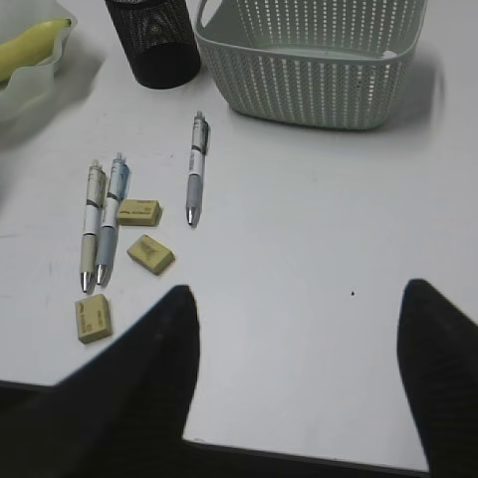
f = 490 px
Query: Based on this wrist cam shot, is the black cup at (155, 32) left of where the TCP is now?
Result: Yep.
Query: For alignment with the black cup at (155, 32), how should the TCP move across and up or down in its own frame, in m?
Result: 0.134 m to the left and 0.041 m up.
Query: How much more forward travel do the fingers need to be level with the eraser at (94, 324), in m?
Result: About 0.197 m.
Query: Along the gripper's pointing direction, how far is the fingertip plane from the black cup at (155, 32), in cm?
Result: About 42.2 cm.
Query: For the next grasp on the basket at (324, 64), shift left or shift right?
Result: Right.
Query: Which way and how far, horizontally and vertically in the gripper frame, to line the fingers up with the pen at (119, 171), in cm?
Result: 15.9 cm to the left and 7.2 cm down.
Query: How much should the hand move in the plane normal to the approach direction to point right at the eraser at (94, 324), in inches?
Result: 5.7 in to the left and 5.6 in down.
